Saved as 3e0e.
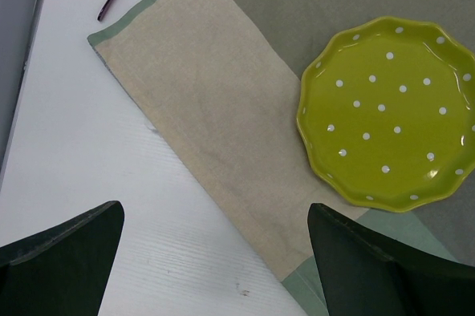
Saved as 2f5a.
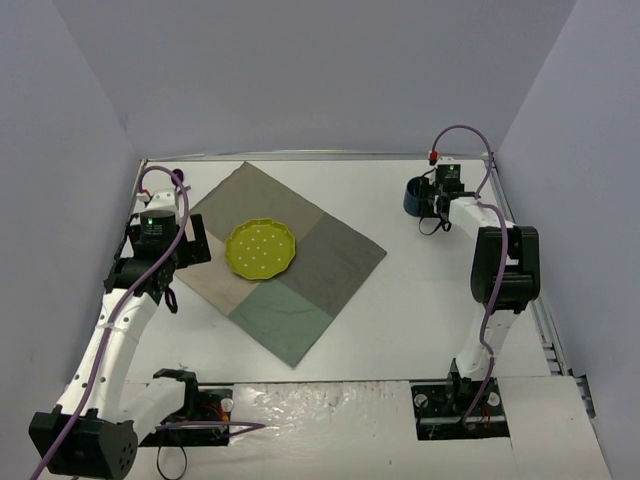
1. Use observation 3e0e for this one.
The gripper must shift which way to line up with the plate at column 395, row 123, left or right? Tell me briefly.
My answer: right.
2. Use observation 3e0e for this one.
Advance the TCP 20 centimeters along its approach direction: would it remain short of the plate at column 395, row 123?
No
